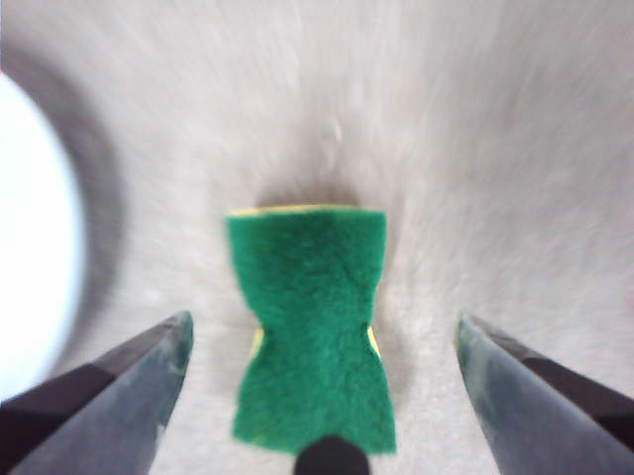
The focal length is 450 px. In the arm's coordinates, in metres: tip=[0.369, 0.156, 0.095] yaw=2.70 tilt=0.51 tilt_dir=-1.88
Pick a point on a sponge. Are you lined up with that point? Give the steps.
Sponge: at (310, 321)
Going straight down, the gripper lands at: (331, 316)
Gap right in the picture ≈ -0.008 m
Gap up in the picture ≈ -0.002 m
Picture right, in the arm's axes = (cos(yaw), sin(yaw)) = (cos(2.70), sin(2.70)) = (-0.904, 0.427)
Picture up, in the arm's axes = (-sin(yaw), cos(yaw)) = (-0.427, -0.904)
Move = gap right × picture right + gap up × picture up = -0.008 × (-0.904, 0.427) + (-0.002) × (-0.427, -0.904) = (0.008, -0.002) m
New position = tip + move = (0.369, 0.156) + (0.008, -0.002) = (0.377, 0.154) m
Distance to move = √(0.008² + (-0.002)²) = 0.008 m
Lined up (within 0.02 m)? 0.008 < 0.02, so yes
